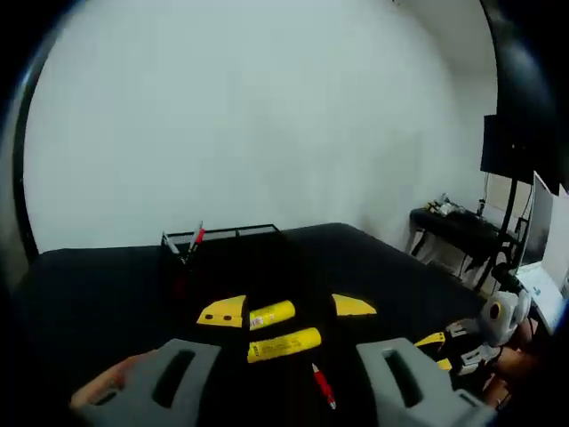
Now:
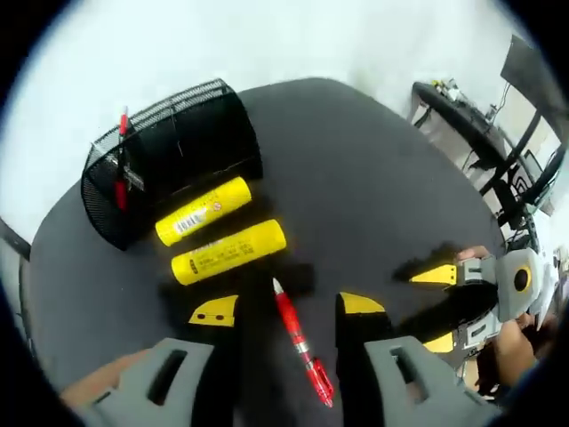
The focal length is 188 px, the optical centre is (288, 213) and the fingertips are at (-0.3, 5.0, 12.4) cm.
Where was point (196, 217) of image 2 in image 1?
[258, 320]
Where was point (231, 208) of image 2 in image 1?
[282, 319]
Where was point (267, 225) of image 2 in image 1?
[309, 330]
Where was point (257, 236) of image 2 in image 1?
[302, 336]
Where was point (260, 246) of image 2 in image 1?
[304, 343]
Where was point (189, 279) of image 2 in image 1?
[252, 359]
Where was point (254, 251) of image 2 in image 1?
[301, 345]
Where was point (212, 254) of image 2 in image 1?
[270, 345]
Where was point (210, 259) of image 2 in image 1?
[269, 347]
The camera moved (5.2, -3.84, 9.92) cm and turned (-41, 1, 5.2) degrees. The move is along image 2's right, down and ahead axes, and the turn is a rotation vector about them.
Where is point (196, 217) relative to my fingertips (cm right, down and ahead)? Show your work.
Same point in image 1: (258, 320)
Lens distortion: too large to triangulate
Estimated depth ≈ 17.6 cm
Right of the camera ≈ -9.5 cm
Down from the camera ≈ 0.5 cm
Offset = (right, down, depth) − fingertips = (-9.5, 0.5, 17.6) − (-0.3, 5.0, 12.4) = (-9.2, -4.5, 5.2) cm
Between the fingers? no
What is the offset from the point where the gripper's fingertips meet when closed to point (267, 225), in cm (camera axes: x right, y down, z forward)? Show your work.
Same point in image 1: (309, 330)
Lens distortion: too large to triangulate
Estimated depth ≈ 17.5 cm
Right of the camera = (x − centre x) × depth ÷ focal length = (267 − 288) × 17.5 ÷ 188 = -2.0 cm
Down from the camera = (y − centre y) × depth ÷ focal length = (225 − 213) × 17.5 ÷ 188 = 1.1 cm
Offset = (right, down, depth) − fingertips = (-2.0, 1.1, 17.5) − (-0.3, 5.0, 12.4) = (-1.7, -3.9, 5.1) cm
Between the fingers? no
